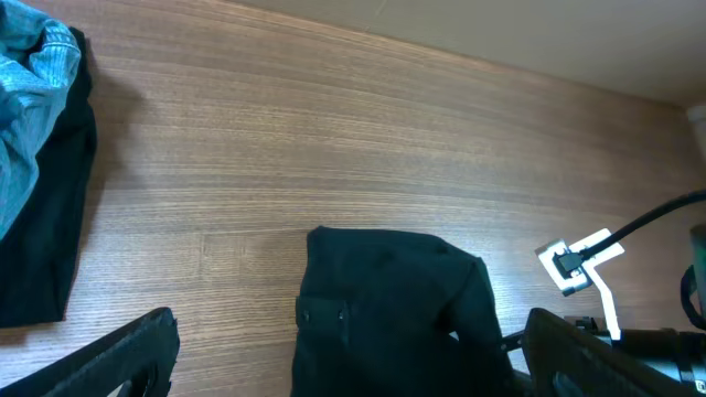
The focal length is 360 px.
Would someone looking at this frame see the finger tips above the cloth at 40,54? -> no
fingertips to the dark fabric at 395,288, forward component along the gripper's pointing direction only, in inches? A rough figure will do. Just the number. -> 9
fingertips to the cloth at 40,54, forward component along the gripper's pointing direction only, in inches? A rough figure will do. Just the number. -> 8
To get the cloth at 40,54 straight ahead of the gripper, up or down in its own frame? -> up
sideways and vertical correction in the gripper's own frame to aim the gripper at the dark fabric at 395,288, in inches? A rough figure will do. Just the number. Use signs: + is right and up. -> (+2, -7)
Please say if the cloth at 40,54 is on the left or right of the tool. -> left
